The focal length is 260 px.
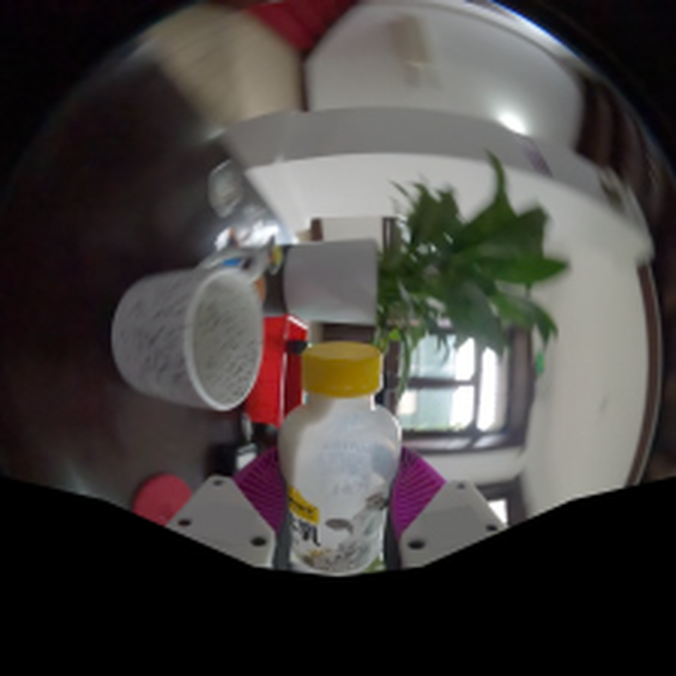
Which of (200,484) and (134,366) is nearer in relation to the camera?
(134,366)

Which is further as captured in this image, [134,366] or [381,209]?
[381,209]

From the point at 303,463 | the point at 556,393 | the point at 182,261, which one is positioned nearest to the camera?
the point at 303,463

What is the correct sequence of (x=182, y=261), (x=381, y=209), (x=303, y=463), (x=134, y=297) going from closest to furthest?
(x=303, y=463), (x=134, y=297), (x=182, y=261), (x=381, y=209)

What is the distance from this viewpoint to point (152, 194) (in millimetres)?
141

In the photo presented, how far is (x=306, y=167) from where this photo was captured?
3.072 feet

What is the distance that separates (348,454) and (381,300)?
14.60 inches

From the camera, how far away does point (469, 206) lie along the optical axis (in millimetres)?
1059

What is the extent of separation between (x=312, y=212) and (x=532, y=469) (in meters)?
3.96

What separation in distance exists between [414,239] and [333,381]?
387 millimetres

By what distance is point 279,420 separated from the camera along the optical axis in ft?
0.99

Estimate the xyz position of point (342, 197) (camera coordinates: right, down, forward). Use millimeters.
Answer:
(18, -663, 1135)

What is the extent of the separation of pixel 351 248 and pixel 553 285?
3768 millimetres

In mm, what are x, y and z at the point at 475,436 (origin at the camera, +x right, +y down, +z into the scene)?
(1875, 1360, 3097)

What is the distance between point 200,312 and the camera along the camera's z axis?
0.19 metres

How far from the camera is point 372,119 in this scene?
86.9cm

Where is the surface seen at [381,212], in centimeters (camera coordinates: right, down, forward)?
(21.9, -63.4, 123.3)

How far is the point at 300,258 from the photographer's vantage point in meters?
0.43

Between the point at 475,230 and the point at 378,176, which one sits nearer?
the point at 475,230

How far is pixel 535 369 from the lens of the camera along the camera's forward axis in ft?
9.12

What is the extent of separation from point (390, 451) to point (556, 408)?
3806mm

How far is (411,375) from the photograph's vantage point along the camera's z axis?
341.3 centimetres
